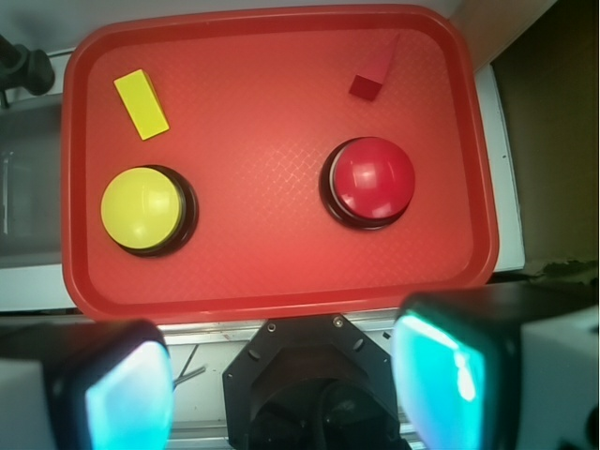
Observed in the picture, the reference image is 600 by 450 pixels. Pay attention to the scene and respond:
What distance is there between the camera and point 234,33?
306 mm

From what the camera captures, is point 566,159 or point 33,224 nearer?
point 566,159

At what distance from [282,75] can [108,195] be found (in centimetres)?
20.0

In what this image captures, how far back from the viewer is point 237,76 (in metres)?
0.304

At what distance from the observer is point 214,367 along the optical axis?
11.94 inches

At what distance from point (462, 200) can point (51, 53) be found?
0.486m

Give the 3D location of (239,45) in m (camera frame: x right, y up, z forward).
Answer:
(-0.046, 0.187, 0.306)

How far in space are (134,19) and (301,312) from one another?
0.340m

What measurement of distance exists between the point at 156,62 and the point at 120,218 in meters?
0.166

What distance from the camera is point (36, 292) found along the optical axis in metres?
0.310

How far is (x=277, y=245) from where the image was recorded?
0.292 meters

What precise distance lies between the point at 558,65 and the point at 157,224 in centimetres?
36.9

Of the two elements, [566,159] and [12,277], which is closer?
[566,159]

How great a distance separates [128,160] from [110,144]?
2.7cm

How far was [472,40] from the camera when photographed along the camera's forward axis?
0.927ft

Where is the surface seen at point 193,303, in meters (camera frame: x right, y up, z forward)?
(-0.085, -0.069, 0.287)

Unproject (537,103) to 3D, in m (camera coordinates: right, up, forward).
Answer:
(0.236, 0.117, 0.266)

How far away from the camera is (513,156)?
0.311 metres

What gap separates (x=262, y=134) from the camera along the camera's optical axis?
299 mm

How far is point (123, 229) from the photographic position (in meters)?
0.265
